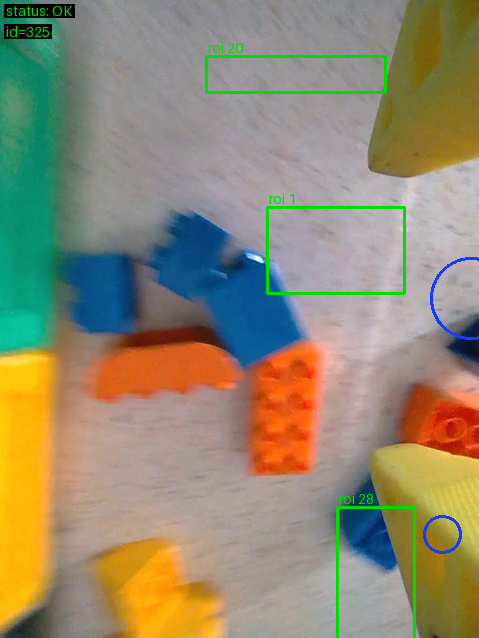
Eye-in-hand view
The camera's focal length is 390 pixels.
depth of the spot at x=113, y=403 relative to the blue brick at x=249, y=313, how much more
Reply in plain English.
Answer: Around 3.4 centimetres deeper.
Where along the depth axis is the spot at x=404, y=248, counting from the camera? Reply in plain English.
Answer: Estimated at 19.7 centimetres.
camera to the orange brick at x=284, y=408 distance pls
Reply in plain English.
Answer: It's about 18.5 centimetres away.
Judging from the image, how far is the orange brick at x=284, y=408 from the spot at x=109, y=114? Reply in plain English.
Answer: Around 15.4 centimetres, point to point.
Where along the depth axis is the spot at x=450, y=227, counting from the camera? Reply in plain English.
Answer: That's 19.7 centimetres.
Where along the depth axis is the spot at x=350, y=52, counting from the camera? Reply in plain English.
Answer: Approximately 17.5 centimetres.
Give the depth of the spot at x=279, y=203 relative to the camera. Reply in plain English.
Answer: About 18.5 centimetres from the camera.
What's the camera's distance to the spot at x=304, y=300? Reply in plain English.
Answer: Somewhere near 19.6 centimetres.
